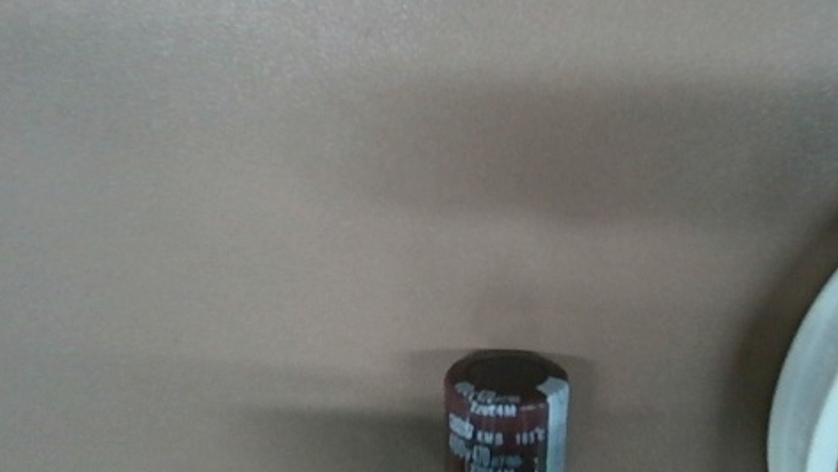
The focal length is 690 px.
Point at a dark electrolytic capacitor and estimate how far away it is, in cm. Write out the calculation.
Location: (506, 396)
Endpoints: (448, 461), (563, 461)
Size in the image = 563 − 448 = 115 px
Actual size ≈ 2.7 cm
Depth = focal length × actual size / size in the image = 690 × 2.7 / 115 = 16.2 cm
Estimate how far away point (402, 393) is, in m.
0.18
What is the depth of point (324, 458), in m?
0.19
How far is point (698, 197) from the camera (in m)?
0.17
